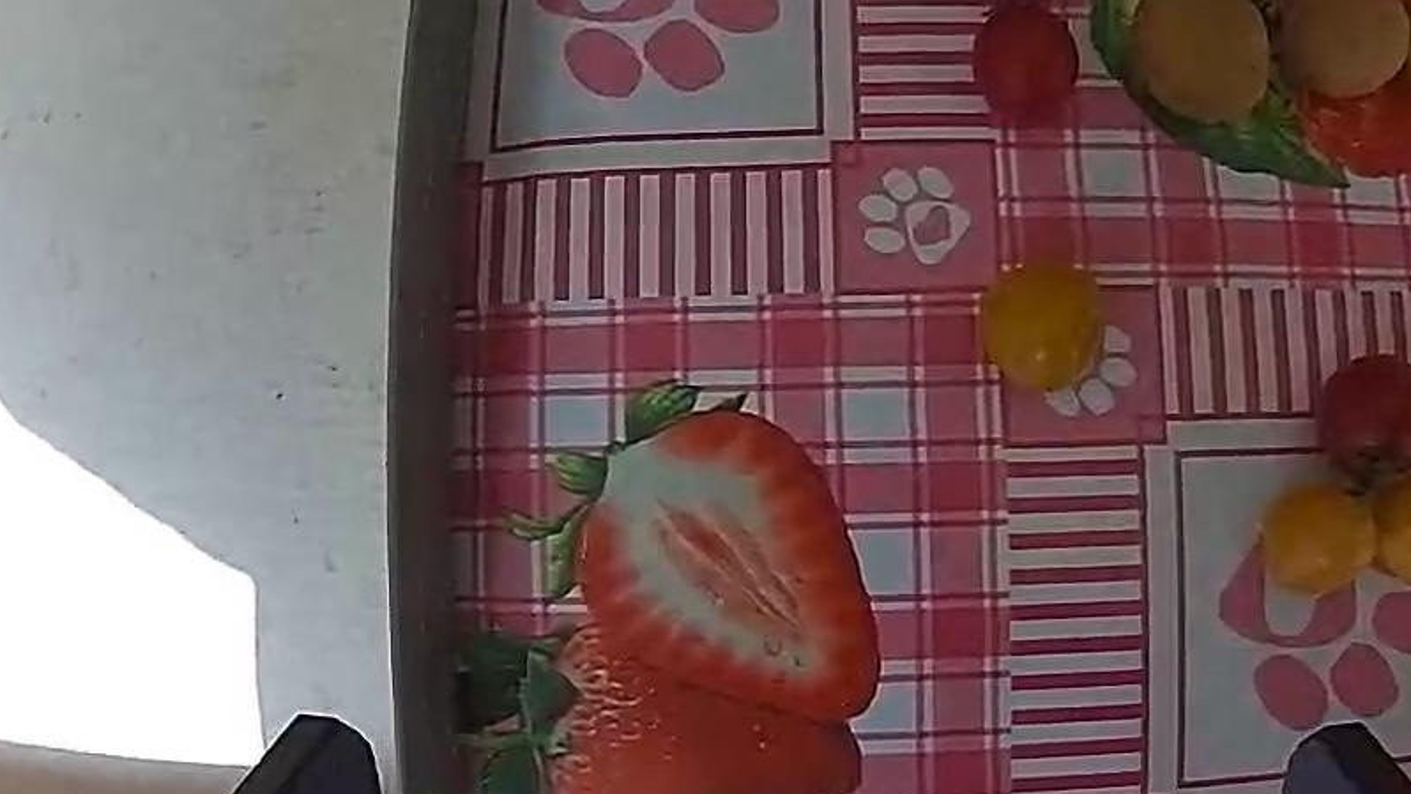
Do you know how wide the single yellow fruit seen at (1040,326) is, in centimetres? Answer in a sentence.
A gripper closing on the single yellow fruit seen at (1040,326) needs an opening of about 2.2 centimetres.

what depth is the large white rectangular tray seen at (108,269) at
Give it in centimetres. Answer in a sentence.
The camera is separated from the large white rectangular tray seen at (108,269) by 20.2 centimetres.

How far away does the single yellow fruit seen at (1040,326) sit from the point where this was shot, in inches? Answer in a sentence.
Looking through the camera, the single yellow fruit seen at (1040,326) is about 7.1 inches away.

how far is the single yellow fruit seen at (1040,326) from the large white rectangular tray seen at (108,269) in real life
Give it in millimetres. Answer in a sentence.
The actual distance between the large white rectangular tray seen at (108,269) and the single yellow fruit seen at (1040,326) is close to 195 millimetres.

